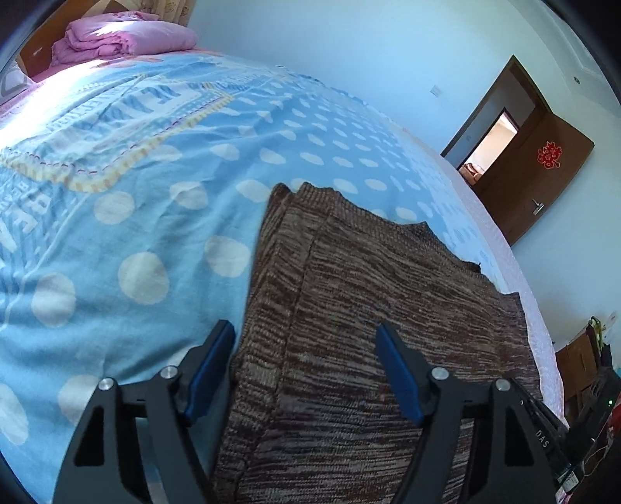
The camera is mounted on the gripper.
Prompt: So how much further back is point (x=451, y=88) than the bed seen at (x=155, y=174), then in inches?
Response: 48.0 inches

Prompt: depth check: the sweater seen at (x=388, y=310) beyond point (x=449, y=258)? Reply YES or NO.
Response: NO

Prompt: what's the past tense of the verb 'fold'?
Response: folded

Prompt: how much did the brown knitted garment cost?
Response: i can't tell its price from a photo.

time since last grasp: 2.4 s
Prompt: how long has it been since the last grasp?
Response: it's been 2.4 s since the last grasp.

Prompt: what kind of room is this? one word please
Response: bedroom

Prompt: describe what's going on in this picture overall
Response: a dark brown knitted garment is laid out on a bed with a blue, white-dotted cover, with two gripper fingers in front of it. folded pink bedding sits at the far end of the bed. in the background there's an open brown door with a red decoration on it.

